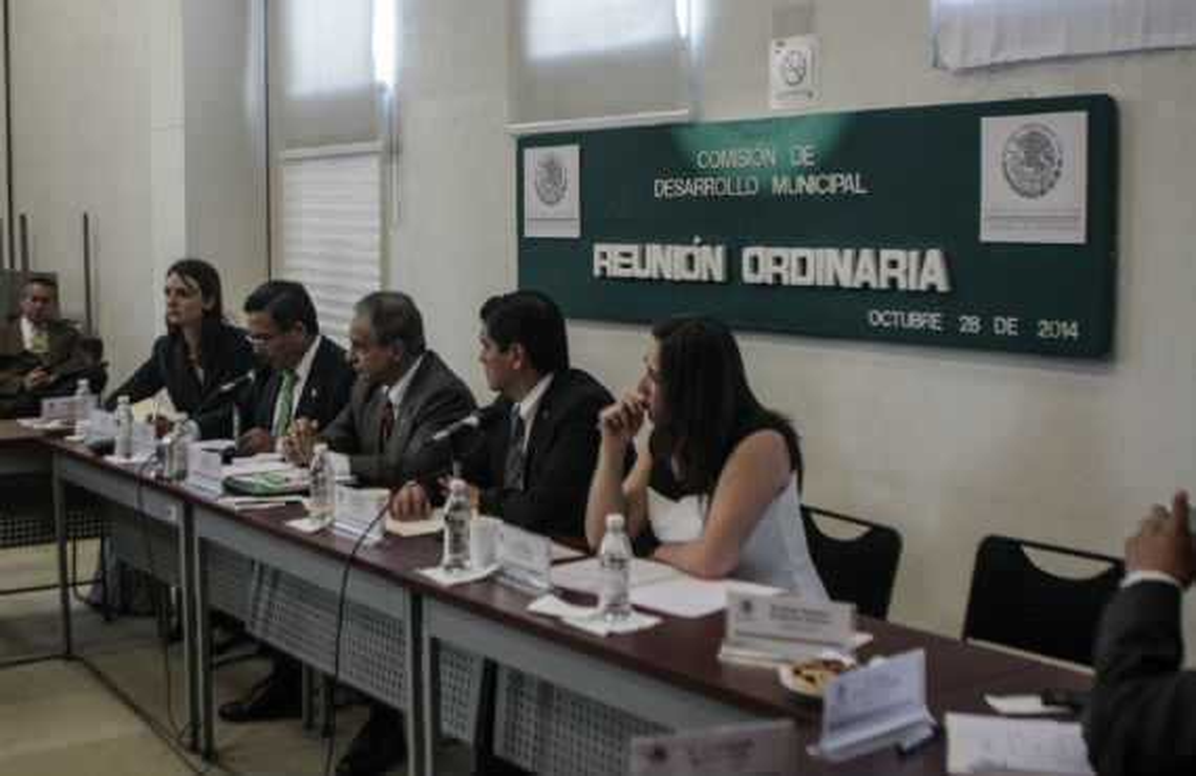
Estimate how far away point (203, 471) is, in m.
3.74
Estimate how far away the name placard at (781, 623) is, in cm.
213.5
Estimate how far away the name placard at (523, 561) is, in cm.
266.9
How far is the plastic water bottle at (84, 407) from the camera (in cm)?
496.5
